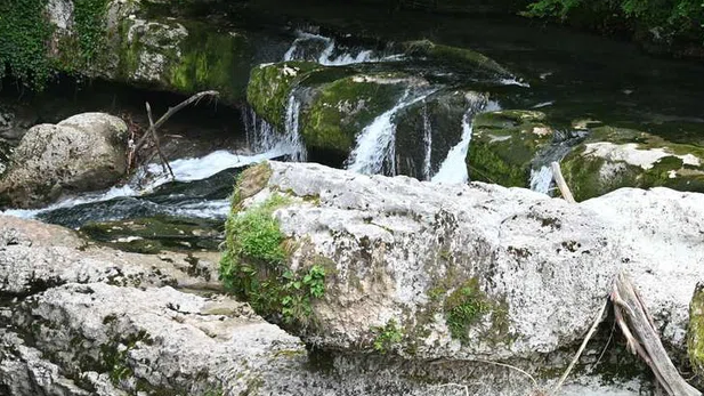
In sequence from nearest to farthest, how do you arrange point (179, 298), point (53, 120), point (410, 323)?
point (410, 323) → point (179, 298) → point (53, 120)

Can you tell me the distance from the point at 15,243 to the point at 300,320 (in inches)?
184

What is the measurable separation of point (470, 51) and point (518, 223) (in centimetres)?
892

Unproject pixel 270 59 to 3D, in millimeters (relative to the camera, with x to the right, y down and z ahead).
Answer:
(-1312, -2292, 16484)

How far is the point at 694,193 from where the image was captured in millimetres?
7848

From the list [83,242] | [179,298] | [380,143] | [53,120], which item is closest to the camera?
[179,298]

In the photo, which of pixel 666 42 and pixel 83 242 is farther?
pixel 666 42

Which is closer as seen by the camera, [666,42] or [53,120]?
[666,42]

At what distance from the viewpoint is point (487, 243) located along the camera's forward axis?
6223mm

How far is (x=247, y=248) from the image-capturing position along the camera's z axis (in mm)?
6358

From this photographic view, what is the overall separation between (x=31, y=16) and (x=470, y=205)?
51.0ft

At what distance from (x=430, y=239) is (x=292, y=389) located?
1.51 metres

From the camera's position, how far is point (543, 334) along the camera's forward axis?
637 cm

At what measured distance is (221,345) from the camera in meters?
7.56

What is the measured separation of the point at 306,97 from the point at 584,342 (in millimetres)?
8492

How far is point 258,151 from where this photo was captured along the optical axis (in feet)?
52.4

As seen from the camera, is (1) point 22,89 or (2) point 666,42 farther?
(1) point 22,89

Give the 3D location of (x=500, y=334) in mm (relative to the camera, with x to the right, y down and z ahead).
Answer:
(989, 914, 6308)

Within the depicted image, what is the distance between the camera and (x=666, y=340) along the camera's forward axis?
6349 mm

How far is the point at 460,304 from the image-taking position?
20.5 ft

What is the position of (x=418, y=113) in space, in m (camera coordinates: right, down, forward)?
(0.90, -1.12, 12.90)

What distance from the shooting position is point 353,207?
6551mm

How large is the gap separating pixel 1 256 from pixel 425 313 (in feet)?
16.4
